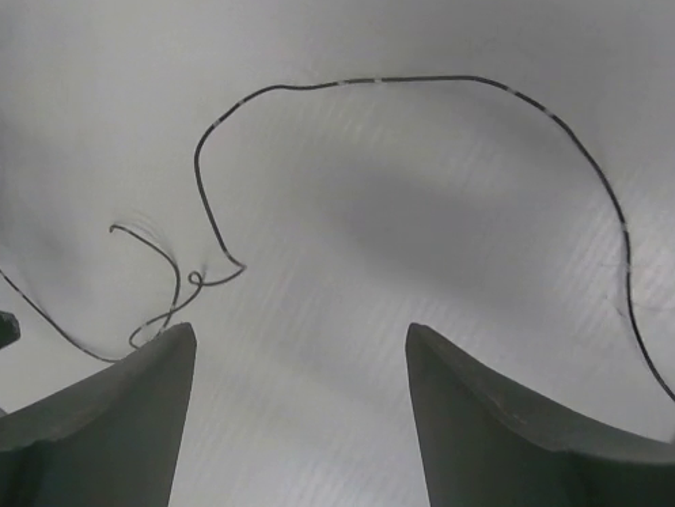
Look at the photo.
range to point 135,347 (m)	0.261
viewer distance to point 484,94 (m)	0.198
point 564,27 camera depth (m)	0.187
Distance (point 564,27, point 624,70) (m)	0.024
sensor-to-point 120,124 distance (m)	0.243
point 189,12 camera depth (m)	0.225
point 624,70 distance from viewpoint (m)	0.184
